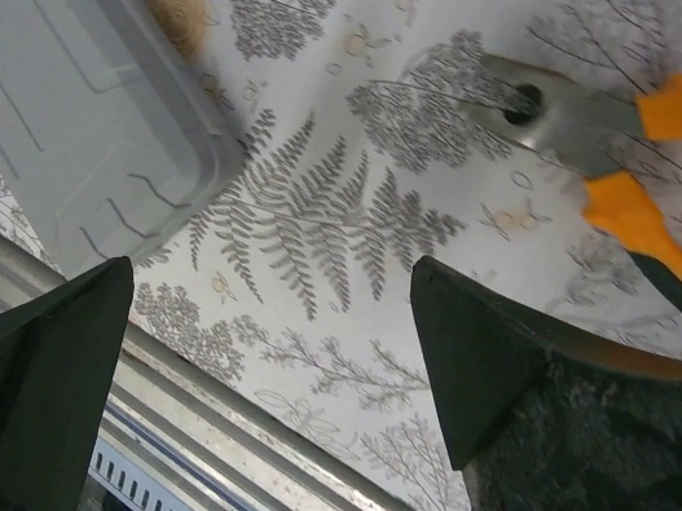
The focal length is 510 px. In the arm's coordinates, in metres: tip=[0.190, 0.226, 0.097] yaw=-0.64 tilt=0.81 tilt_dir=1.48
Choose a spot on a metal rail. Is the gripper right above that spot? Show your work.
Metal rail: pixel (241, 434)
Going straight down, the gripper lands at: (371, 211)
Offset right in the picture ~ -0.073 m
Offset up in the picture ~ -0.140 m
Picture right, in the arm's axes = (cos(yaw), sin(yaw)) = (cos(-0.64), sin(-0.64)) = (0.802, -0.597)
Picture up, in the arm's axes = (-sin(yaw), cos(yaw)) = (0.597, 0.802)
Move = offset right * picture right + offset up * picture up = -0.073 * (0.802, -0.597) + (-0.140) * (0.597, 0.802) = (-0.142, -0.069) m
Target = tip + move = (0.190, 0.226) + (-0.142, -0.069) = (0.048, 0.157) m
Distance to move = sqrt((-0.142)**2 + (-0.069)**2) = 0.158 m
Lined up (within 0.02 m)? 0.158 >= 0.02, so no
